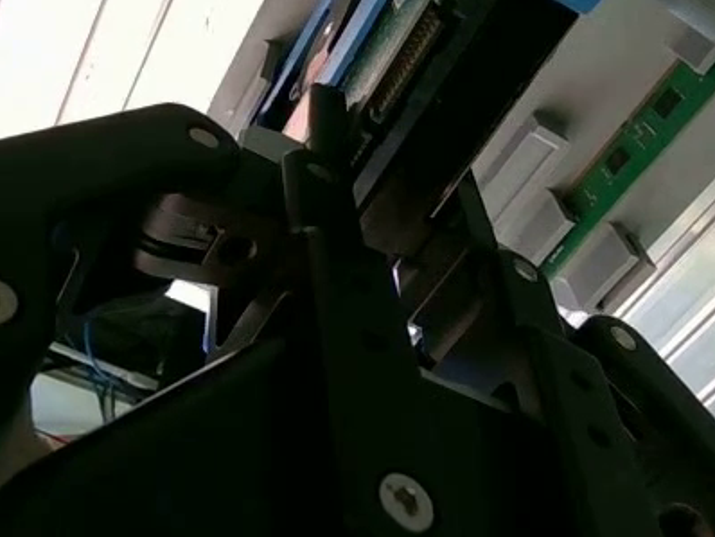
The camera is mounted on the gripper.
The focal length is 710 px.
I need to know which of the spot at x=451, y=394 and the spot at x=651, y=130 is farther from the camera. the spot at x=651, y=130
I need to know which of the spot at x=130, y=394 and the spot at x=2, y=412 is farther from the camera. the spot at x=130, y=394
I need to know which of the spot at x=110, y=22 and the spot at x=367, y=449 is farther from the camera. the spot at x=110, y=22
